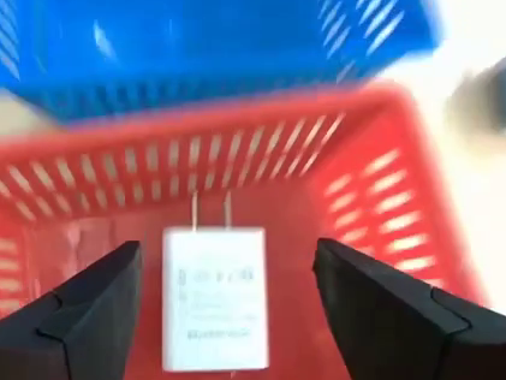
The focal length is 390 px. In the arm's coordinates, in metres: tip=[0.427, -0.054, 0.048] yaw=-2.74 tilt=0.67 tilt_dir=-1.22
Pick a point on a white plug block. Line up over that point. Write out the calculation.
White plug block: at (214, 271)
Spot straight below the gripper: (225, 272)
Error right in the picture ≈ -0.004 m
Error up in the picture ≈ 0.001 m
Picture right, in the arm's axes = (cos(yaw), sin(yaw)) = (cos(-2.74), sin(-2.74)) = (-0.920, -0.391)
Picture up, in the arm's axes = (-sin(yaw), cos(yaw)) = (0.391, -0.920)
Move = error right * picture right + error up * picture up = -0.004 * (-0.920, -0.391) + 0.001 * (0.391, -0.920) = (0.004, 0.001) m
New position = tip + move = (0.427, -0.054) + (0.004, 0.001) = (0.431, -0.053) m
Length of the move = sqrt(0.004^2 + 0.001^2) = 0.004 m
Lined up before moving (within 0.02 m)? 0.004 < 0.02, so yes
